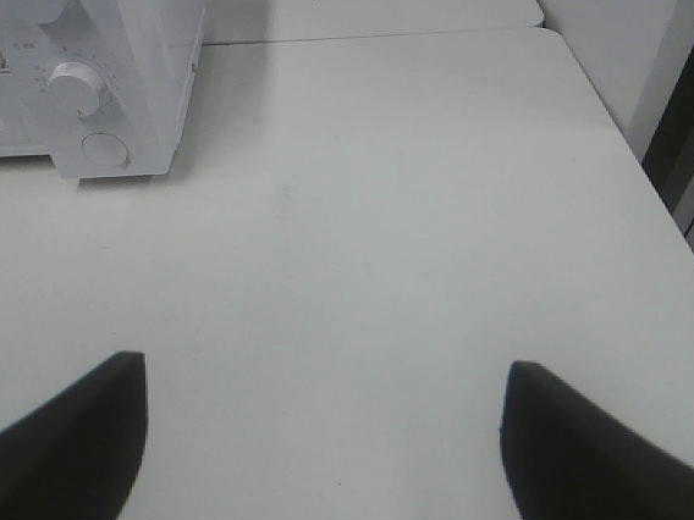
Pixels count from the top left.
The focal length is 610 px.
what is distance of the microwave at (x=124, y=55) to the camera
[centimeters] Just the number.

43.4

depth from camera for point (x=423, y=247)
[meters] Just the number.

0.471

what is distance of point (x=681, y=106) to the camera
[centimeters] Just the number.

55.6

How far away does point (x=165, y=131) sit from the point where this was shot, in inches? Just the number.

19.9

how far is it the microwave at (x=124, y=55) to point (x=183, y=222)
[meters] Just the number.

0.135

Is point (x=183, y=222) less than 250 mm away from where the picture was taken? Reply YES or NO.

NO

